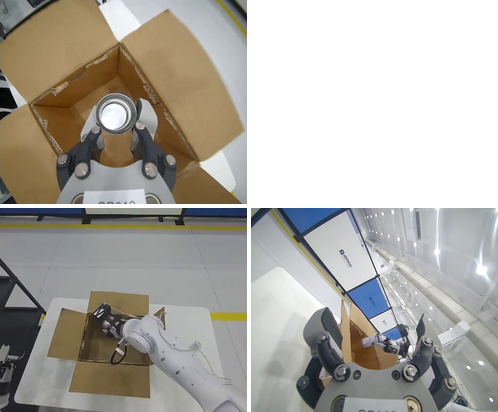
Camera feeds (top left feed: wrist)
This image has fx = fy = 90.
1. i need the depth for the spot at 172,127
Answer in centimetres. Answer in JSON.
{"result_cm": 19.0}
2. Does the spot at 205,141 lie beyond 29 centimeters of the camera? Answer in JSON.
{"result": false}
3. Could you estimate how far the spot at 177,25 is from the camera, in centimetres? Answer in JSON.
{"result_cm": 18.1}
